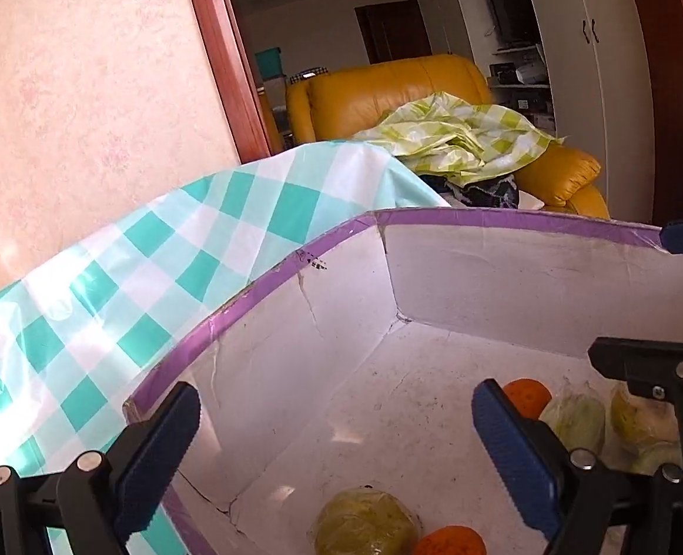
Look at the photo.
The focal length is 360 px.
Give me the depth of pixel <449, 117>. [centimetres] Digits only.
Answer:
107.3
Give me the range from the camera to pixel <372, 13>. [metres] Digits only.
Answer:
3.794
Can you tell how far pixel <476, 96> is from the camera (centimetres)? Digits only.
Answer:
126.5
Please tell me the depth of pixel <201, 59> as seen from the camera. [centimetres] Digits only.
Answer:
58.3
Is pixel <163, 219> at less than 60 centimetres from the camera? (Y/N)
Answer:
Y
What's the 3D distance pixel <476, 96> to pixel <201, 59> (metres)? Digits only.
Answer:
1.106
